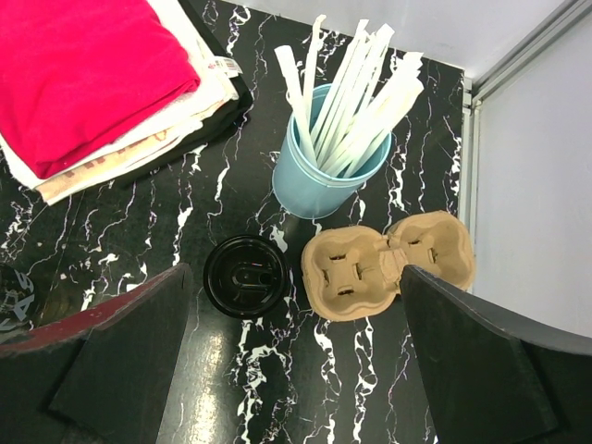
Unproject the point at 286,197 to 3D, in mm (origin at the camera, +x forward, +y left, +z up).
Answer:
(463, 17, 36)

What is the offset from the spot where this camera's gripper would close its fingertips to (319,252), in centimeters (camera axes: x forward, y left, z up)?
(28.4, -2.6, -1.3)

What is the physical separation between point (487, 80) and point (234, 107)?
0.430 metres

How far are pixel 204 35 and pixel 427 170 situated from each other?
0.376m

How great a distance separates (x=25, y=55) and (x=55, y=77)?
40 mm

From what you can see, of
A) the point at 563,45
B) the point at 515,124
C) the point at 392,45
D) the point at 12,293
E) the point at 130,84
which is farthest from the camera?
the point at 392,45

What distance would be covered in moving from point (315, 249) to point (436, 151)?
0.917 feet

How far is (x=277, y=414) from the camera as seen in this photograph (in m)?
0.435

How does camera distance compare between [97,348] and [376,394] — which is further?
[376,394]

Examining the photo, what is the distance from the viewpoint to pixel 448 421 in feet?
0.342

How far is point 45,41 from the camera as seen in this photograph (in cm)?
42.5

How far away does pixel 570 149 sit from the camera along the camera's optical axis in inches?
17.08

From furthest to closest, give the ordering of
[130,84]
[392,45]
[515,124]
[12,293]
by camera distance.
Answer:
[392,45] → [515,124] → [130,84] → [12,293]

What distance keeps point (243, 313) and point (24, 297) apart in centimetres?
23.8

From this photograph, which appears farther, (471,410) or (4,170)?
(4,170)

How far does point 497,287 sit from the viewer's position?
1.648 feet

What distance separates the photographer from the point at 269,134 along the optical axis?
0.515 m

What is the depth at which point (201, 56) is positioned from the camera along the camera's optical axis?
47.6 cm

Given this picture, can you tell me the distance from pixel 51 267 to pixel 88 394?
0.430m

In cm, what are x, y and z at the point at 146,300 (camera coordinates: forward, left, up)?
(10.5, 4.5, -2.2)

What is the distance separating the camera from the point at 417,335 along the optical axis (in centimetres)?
13.0

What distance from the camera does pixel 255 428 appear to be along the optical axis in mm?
428

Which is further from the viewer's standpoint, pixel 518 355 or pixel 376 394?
pixel 376 394

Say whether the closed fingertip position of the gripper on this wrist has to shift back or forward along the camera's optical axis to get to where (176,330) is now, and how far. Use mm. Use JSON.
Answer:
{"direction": "back", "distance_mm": 19}

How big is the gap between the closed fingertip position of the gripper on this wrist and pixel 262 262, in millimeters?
252

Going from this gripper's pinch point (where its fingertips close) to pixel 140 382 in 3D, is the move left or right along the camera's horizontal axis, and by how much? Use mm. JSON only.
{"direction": "left", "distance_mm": 43}

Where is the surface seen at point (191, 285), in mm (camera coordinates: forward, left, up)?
(149, 45, -25)
